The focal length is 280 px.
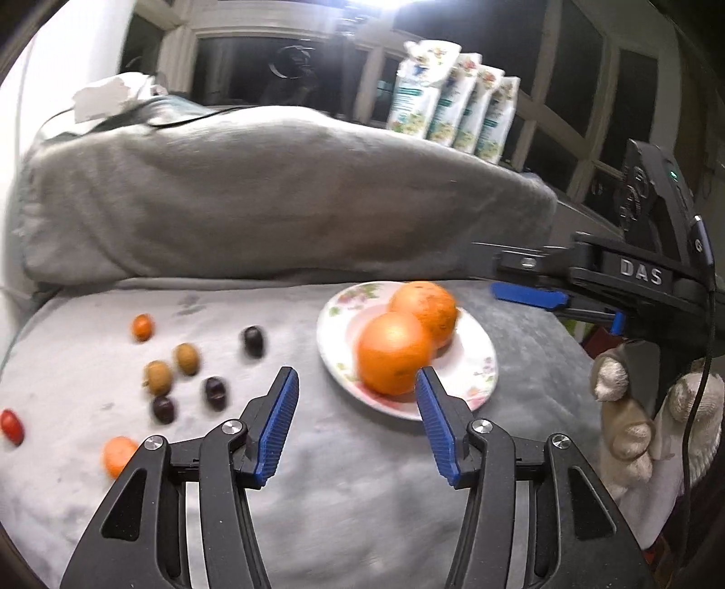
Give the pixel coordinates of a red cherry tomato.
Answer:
(12, 426)

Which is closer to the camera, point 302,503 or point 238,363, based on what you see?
point 302,503

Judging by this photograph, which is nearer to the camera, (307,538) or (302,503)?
(307,538)

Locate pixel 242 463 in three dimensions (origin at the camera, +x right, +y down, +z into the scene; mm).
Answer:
(-33, 47, 66)

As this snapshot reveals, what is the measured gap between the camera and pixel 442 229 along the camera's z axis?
1.198ft

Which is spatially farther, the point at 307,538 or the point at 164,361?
the point at 164,361

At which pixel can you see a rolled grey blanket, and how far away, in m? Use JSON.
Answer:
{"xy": [272, 190], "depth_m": 0.256}

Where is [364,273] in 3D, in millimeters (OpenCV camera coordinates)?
(10, -37, 368)

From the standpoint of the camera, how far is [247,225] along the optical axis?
0.270 m

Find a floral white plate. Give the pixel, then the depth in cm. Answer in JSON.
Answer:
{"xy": [471, 372], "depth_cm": 25.7}

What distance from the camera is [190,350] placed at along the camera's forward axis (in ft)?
0.684

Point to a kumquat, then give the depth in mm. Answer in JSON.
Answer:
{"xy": [143, 327], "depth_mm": 217}

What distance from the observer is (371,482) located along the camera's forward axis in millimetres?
172

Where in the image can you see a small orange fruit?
(118, 456)

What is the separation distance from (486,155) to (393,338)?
1.710ft

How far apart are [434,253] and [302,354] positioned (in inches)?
9.58

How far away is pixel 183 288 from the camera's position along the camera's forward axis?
293 mm

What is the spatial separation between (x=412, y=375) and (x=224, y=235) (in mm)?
234

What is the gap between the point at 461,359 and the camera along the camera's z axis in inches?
10.94

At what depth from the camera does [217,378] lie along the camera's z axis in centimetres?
19.4

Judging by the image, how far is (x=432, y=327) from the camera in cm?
25.6

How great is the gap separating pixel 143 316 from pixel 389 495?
27.8cm
